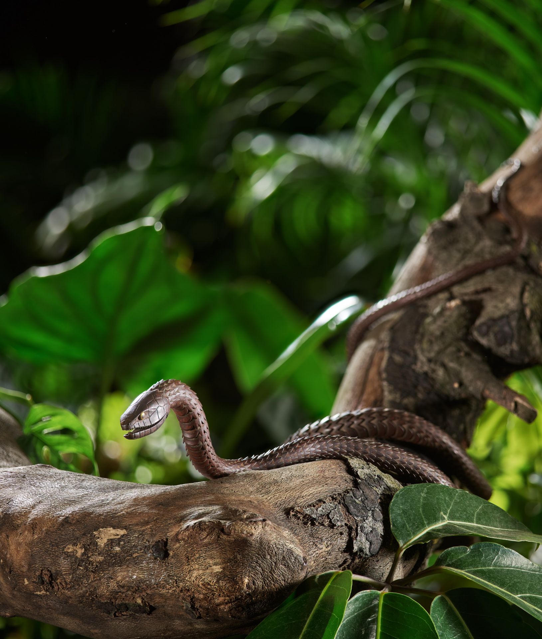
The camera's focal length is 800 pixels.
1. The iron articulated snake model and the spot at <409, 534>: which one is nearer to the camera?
The spot at <409, 534>.
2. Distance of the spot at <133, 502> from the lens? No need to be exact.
0.73 m.
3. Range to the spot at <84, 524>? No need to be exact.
0.72 m.
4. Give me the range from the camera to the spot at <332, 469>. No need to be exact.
0.77 m.
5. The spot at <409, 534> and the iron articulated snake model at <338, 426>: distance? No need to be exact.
0.18 m.
